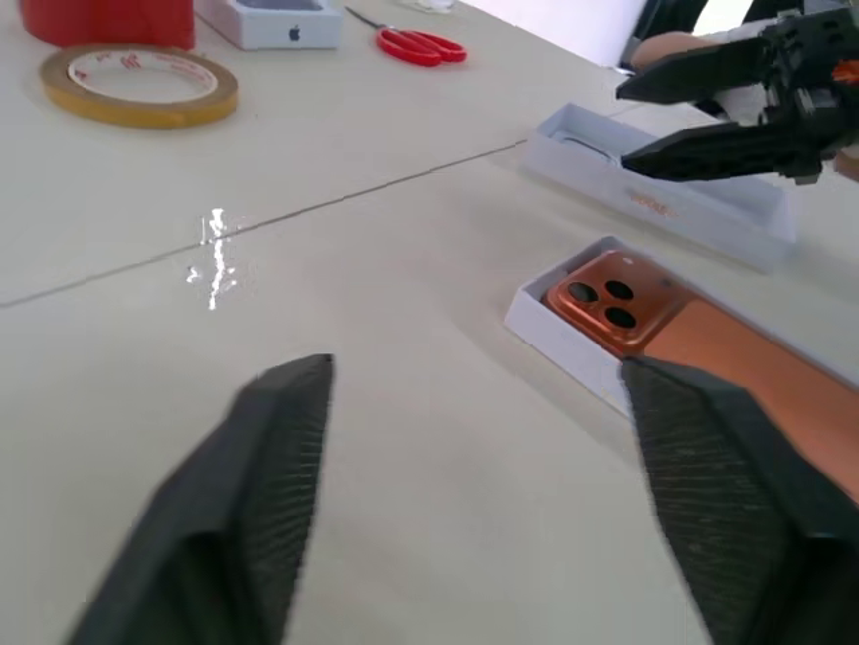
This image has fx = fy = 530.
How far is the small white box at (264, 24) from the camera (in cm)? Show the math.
Real size ~ 11.4 cm
Edges: (210, 24), (341, 24)
Size in the image = 341 - 210 = 131 px
Depth = focal length * real size / size in the image = 530 * 11.4 / 131 = 46.1 cm
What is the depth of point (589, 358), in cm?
22.9
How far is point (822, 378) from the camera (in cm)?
24.1
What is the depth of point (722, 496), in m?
0.068
